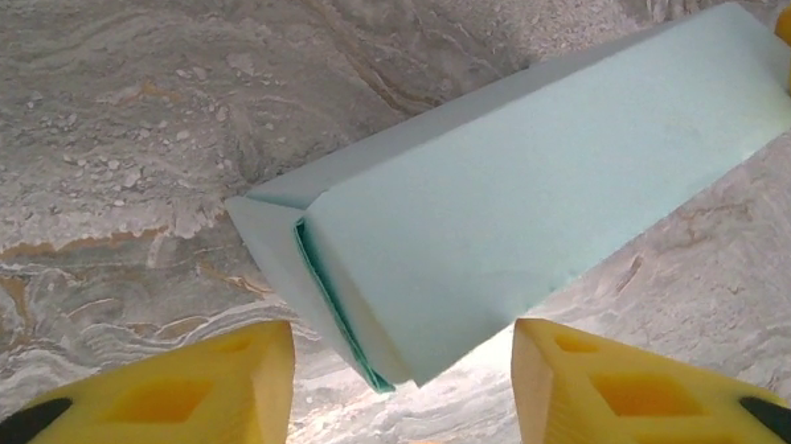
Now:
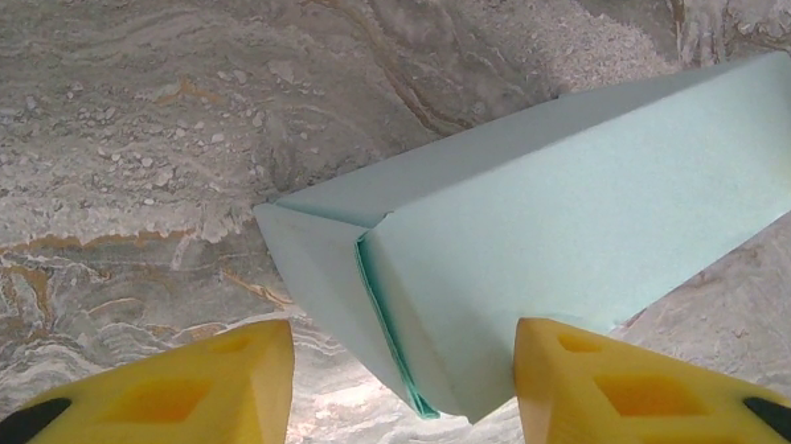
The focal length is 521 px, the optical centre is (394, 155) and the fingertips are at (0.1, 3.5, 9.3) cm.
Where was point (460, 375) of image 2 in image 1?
[406, 341]
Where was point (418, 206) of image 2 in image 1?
[355, 182]
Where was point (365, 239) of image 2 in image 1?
[304, 222]
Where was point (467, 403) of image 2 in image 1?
[415, 368]
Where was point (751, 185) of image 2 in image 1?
[714, 129]
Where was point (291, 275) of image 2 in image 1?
[264, 264]
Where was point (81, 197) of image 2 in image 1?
[50, 204]
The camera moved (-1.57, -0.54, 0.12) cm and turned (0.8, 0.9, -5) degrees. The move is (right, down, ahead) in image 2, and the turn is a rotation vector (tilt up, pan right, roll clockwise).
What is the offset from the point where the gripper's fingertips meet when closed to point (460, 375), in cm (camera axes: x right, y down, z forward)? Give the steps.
Match in image 1: (406, 341)
Lens distortion: small
Corrected for the turn = (406, 341) rotated by (-0.8, -0.9, 5) degrees = (381, 349)
Disparity in x = 381 - 460 = -79 px
Pixels from centre = 381 - 394 = -13 px
Depth = (focal length * move right - pixels from centre * move ahead) / disparity = (521 * (-1.57) - (-13) * 0.12) / (-79) = (-817.97 - (-1.56)) / (-79) = -816.41 / (-79) = 10.3 cm
Right of the camera = (x - centre x) * depth / focal length = (460 - 394) * 10.3 / 521 = 1.3 cm
Down from the camera = (y - centre y) * depth / focal length = (375 - 155) * 10.3 / 521 = 4.3 cm
Offset = (right, down, depth) - fingertips = (1.3, 4.3, 10.3) - (0.1, 3.5, 9.3) = (1.2, 0.8, 1.0) cm
Between the fingers? maybe
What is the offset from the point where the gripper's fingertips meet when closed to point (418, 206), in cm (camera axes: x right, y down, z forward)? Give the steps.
Match in image 1: (355, 182)
Lens distortion: small
Corrected for the turn = (355, 182) rotated by (-0.8, -0.9, 5) degrees = (344, 185)
Disparity in x = 344 - 418 = -74 px
Pixels from centre = 344 - 394 = -50 px
Depth = (focal length * move right - pixels from centre * move ahead) / disparity = (521 * (-1.57) - (-50) * 0.12) / (-74) = (-817.97 - (-6)) / (-74) = -811.97 / (-74) = 11.0 cm
Right of the camera = (x - centre x) * depth / focal length = (418 - 394) * 11.0 / 521 = 0.5 cm
Down from the camera = (y - centre y) * depth / focal length = (206 - 155) * 11.0 / 521 = 1.1 cm
Offset = (right, down, depth) - fingertips = (0.5, 1.1, 11.0) - (0.1, 3.5, 9.3) = (0.4, -2.4, 1.7) cm
Between the fingers? no
